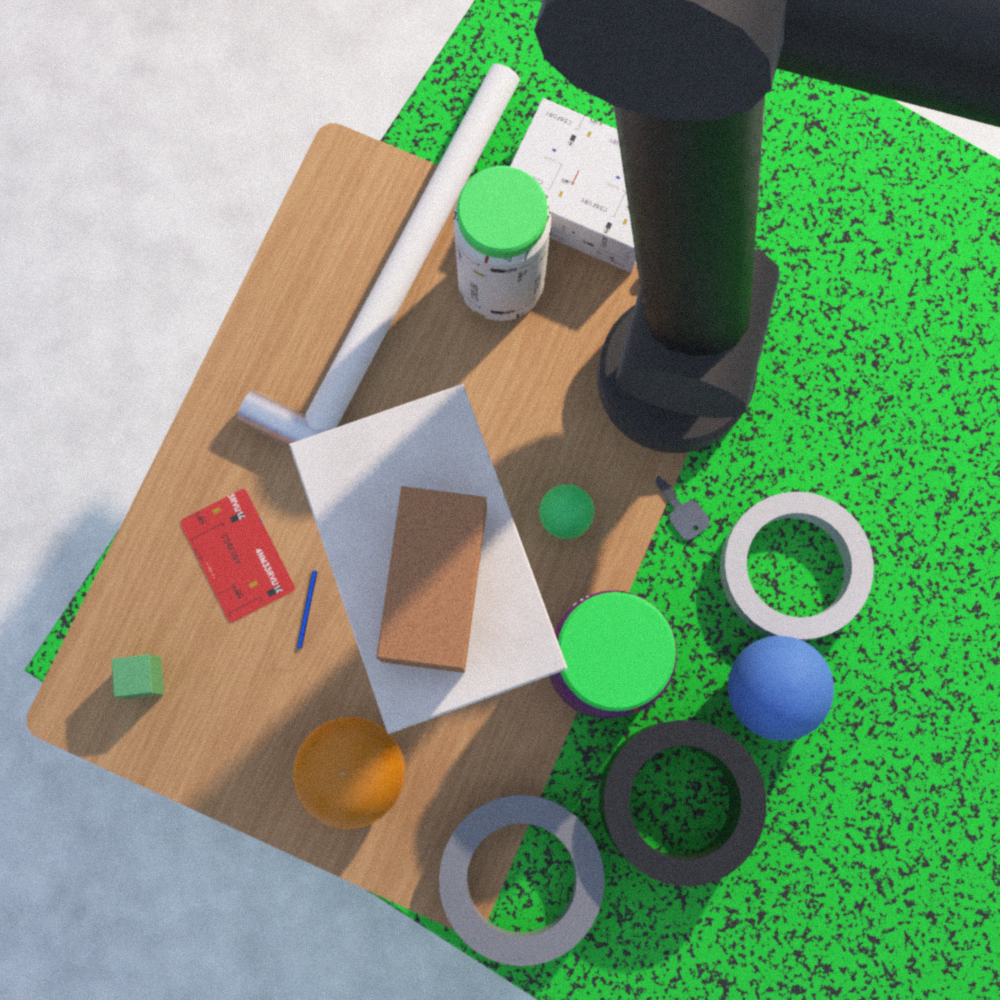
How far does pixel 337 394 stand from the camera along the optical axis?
1019 millimetres

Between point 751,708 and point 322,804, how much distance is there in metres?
0.30

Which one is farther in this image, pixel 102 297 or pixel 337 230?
pixel 102 297

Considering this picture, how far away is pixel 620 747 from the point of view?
978 mm

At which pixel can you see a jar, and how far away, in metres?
(501, 242), 0.910 metres

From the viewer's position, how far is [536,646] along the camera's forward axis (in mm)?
750

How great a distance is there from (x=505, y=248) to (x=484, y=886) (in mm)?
444

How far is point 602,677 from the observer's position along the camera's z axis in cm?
90.3

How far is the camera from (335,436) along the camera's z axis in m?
0.77

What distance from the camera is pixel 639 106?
53.9 cm

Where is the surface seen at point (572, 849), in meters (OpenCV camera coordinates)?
(0.050, 0.242, 0.964)

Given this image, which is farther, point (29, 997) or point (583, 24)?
point (29, 997)

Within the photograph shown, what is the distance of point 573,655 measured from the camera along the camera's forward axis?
905 millimetres

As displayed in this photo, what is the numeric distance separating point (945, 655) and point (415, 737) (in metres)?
0.39

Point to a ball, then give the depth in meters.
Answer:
(780, 688), 0.936 meters

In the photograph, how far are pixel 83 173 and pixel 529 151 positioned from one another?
3.001ft

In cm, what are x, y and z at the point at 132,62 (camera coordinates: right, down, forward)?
(-46.8, -55.7, 177.1)

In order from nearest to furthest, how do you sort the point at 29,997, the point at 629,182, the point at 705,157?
the point at 705,157 < the point at 629,182 < the point at 29,997

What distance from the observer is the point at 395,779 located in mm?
943
